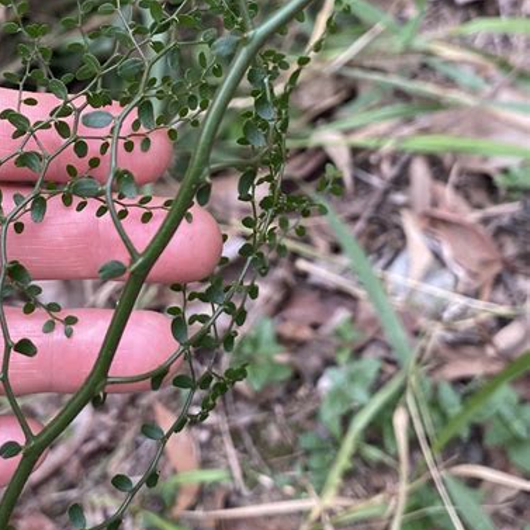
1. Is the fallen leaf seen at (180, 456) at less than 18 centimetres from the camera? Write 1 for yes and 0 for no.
0
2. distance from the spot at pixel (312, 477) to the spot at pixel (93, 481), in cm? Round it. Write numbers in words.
Seven centimetres
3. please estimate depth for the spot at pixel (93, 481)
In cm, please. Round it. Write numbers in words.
Forty-one centimetres
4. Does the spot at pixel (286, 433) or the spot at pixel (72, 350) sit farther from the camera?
The spot at pixel (286, 433)
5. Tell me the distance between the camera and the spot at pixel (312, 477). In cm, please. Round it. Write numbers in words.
Thirty-eight centimetres
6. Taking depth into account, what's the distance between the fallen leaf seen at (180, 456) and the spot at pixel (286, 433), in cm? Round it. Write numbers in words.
Three centimetres
